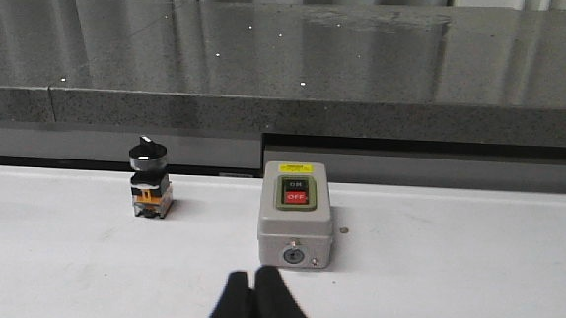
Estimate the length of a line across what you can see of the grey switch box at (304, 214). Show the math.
Actual size ≈ 5.8 cm
Edges: (259, 213), (333, 216)
Size in pixels = √((333 − 259)² + (216 − 213)²) = 74 px
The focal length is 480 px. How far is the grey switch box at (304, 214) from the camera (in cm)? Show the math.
Distance = focal length × actual size / size in pixels = 480 × 5.8 / 74 = 37.6 cm
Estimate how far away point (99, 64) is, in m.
0.588
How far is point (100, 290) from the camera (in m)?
0.379
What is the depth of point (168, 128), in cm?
51.5
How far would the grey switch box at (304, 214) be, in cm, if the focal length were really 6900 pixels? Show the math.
Distance = focal length × actual size / size in pixels = 6900 × 5.8 / 74 = 540.8 cm
